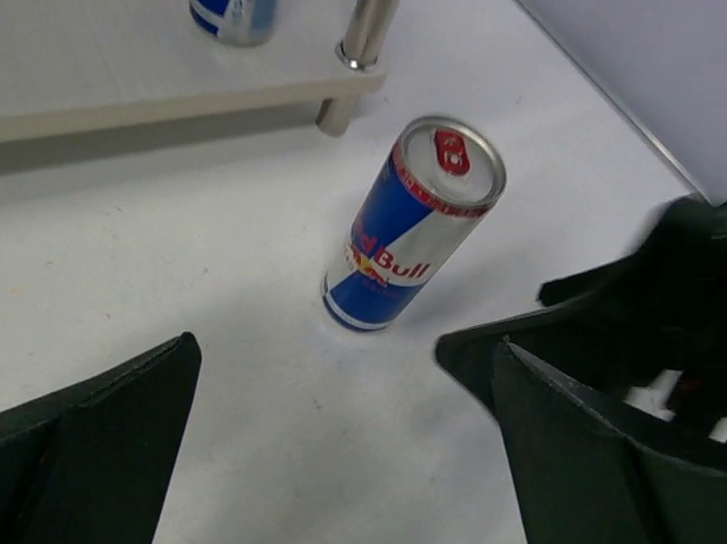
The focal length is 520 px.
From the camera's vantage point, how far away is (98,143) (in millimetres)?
332

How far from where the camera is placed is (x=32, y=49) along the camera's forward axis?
0.271m

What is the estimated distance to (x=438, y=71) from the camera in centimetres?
49.2

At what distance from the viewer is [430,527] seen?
0.278 meters

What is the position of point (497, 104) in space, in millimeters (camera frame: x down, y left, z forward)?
(-160, -128, 499)

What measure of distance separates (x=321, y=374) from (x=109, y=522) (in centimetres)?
20.7

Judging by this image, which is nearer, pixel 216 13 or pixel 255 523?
pixel 255 523

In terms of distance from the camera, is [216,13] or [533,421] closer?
[533,421]

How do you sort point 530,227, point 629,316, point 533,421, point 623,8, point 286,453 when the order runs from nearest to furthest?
point 533,421
point 629,316
point 286,453
point 530,227
point 623,8

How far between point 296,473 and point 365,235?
130 mm

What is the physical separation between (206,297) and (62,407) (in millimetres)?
217

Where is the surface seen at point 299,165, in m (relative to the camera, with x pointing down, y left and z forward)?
(-0.077, 0.046, 0.378)

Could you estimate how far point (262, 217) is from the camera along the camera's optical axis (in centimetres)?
34.5

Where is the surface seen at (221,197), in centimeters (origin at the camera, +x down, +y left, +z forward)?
(-4.9, 9.3, 34.2)

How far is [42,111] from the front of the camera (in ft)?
0.833

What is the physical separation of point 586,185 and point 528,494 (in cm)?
42.3

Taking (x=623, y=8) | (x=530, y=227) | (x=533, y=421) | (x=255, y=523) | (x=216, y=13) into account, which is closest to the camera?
(x=533, y=421)

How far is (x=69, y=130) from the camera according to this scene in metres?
0.265

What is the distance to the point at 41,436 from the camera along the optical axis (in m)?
0.078

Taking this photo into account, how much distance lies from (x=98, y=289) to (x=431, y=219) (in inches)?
7.42

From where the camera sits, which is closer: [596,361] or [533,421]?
[533,421]

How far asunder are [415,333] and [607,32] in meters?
0.499

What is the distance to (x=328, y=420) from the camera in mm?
290
